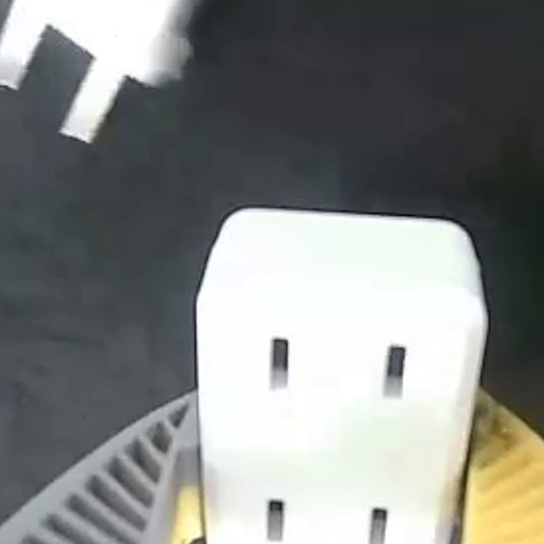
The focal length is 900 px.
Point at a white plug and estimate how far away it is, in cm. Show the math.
Location: (340, 322)
Edge pixels: (199, 413), (468, 428)
Span in the image = sqrt((468 - 199)^2 + (428 - 413)^2) = 269 px
Physical span ≈ 2.9 cm
Distance = focal length * physical span / span in the image = 900 * 2.9 / 269 = 9.7 cm
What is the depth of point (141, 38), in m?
0.126
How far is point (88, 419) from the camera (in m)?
0.154
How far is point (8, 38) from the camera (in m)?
0.141
